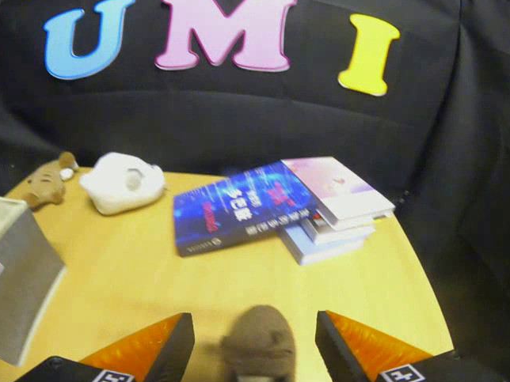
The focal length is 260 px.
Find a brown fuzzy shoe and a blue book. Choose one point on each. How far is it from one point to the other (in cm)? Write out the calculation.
Brown fuzzy shoe: at (258, 343), depth ≈ 26.5 cm
Blue book: at (240, 209), depth ≈ 48.2 cm
Gap across the image ≈ 18.4 cm
Depth gap = 48.2 − 26.5 = 21.7 cm
Straight-line distance = √(gap across the image² + depth gap²) = √(18.4² + 21.7²) = 28.5 cm
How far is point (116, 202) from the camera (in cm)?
50.5
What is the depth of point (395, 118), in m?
0.70
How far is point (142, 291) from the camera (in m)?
0.39
